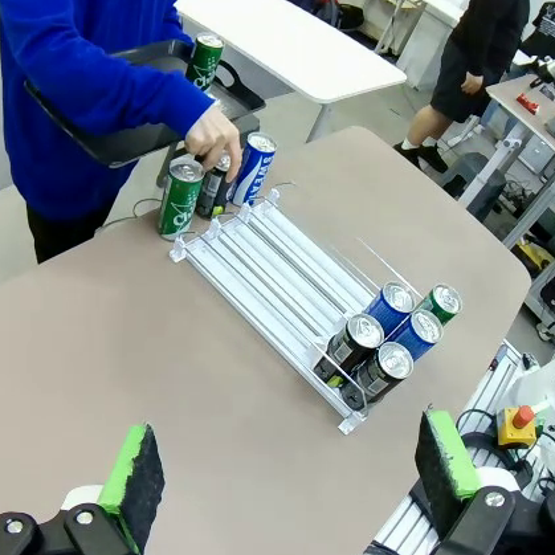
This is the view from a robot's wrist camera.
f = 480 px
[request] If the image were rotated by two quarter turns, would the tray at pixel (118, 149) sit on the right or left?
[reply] right
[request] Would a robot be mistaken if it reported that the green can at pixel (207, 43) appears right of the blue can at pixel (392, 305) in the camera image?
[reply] yes
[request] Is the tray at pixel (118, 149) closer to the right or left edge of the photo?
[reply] left
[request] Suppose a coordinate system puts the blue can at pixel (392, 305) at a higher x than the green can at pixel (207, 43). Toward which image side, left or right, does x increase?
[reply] right
